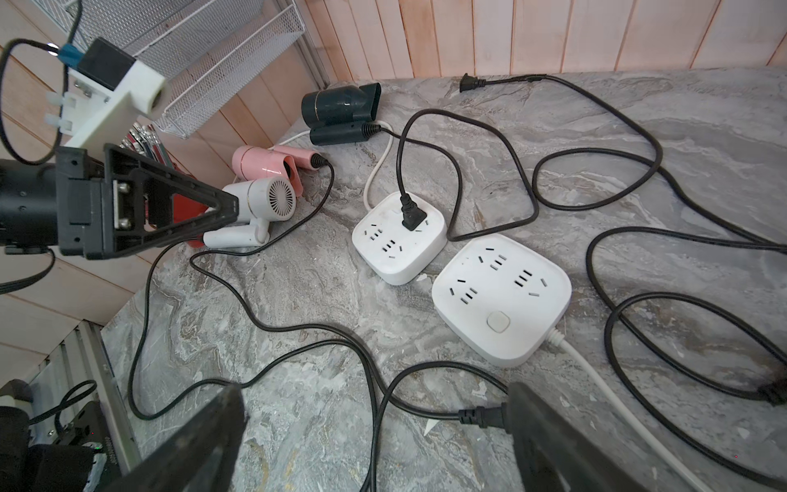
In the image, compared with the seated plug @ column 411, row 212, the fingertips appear lower.
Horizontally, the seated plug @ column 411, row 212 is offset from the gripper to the right.
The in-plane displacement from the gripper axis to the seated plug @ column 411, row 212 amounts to 4 cm right and 2 cm down.
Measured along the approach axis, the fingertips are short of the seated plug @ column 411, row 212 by 23 cm.
